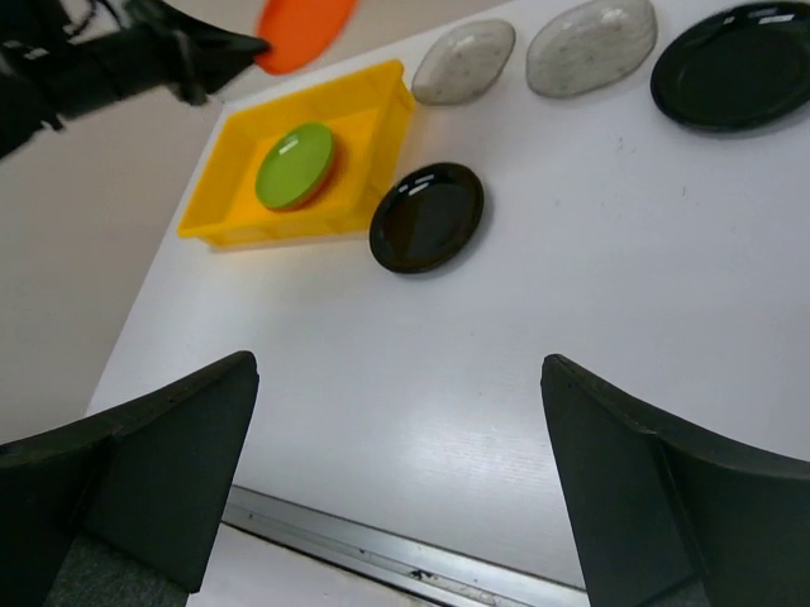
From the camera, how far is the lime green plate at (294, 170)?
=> 75.4 cm
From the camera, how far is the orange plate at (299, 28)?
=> 48.1 cm
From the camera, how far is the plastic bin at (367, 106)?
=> 74.1 cm
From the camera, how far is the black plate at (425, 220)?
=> 58.6 cm
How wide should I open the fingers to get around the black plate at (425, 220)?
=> 14.6 cm
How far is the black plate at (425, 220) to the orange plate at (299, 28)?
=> 23.7 cm
